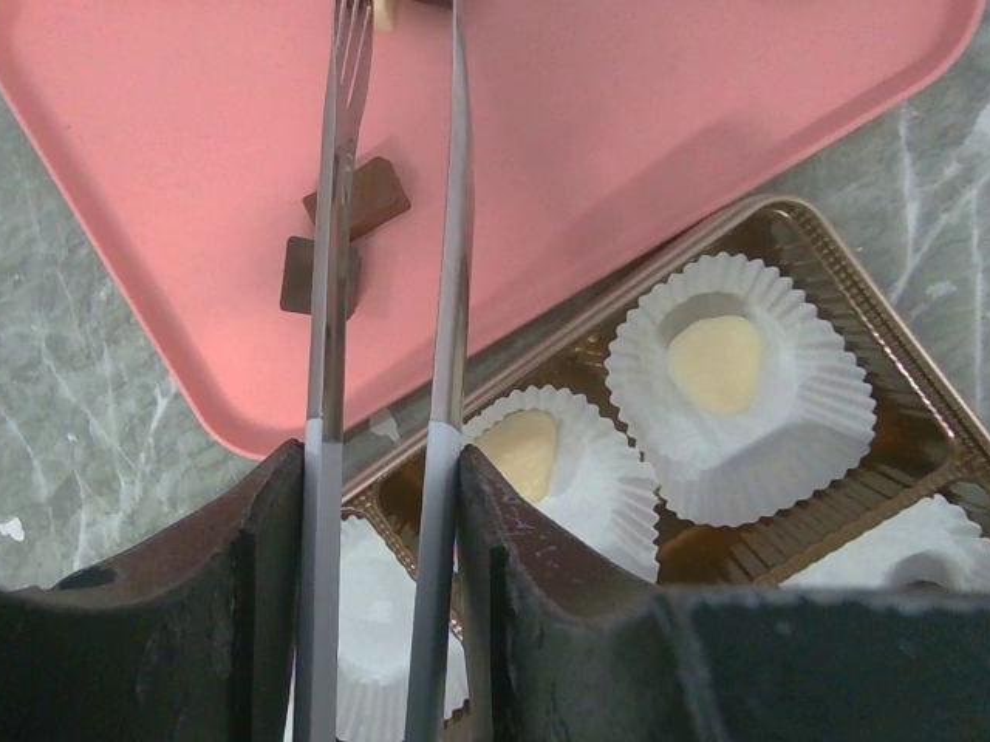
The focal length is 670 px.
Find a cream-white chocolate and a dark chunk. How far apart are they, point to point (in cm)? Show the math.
Cream-white chocolate: pixel (517, 444), depth ≈ 23.4 cm
Dark chunk: pixel (379, 201), depth ≈ 24.3 cm
Gap in the image plane ≈ 10.0 cm
Depth gap = 24.3 - 23.4 = 0.9 cm
Straight-line distance = sqrt(gap in the image plane^2 + depth gap^2) = sqrt(10.0^2 + 0.9^2) = 10.0 cm
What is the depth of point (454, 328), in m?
0.136
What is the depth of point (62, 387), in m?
0.285
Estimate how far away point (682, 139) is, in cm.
23.4
